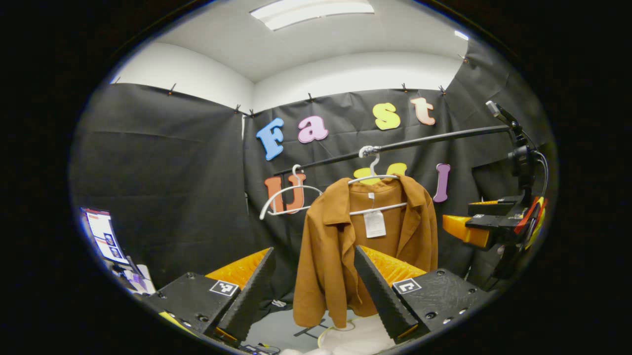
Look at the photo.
point-to-point distance the point at (x=387, y=216)–the point at (x=389, y=195) (millimeters): 65
the point at (x=387, y=216) observed depth (millimeters): 391
the point at (x=267, y=133) or the point at (x=343, y=64) in front: point at (x=267, y=133)
